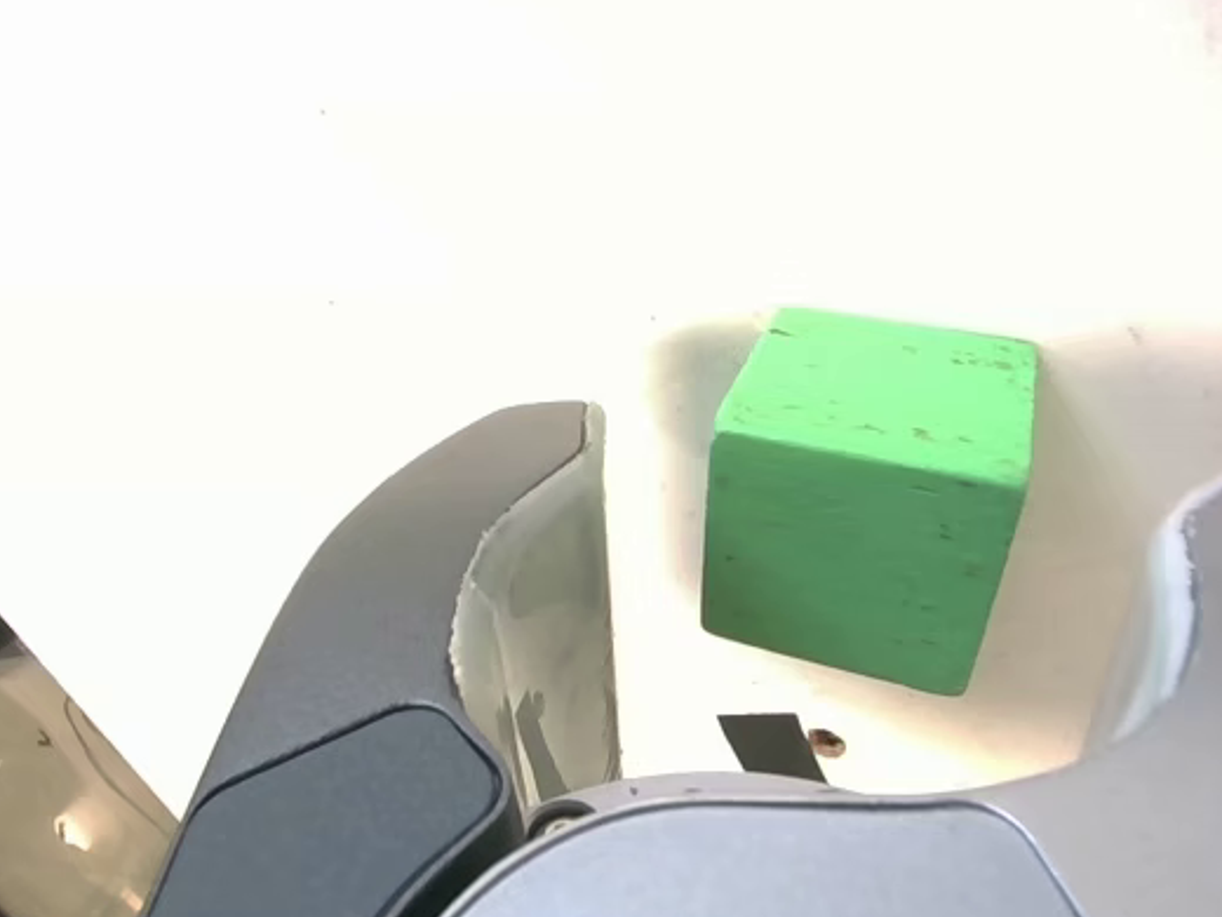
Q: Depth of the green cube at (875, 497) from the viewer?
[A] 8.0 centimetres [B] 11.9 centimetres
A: B
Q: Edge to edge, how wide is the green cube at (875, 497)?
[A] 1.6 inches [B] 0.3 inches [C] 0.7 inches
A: A
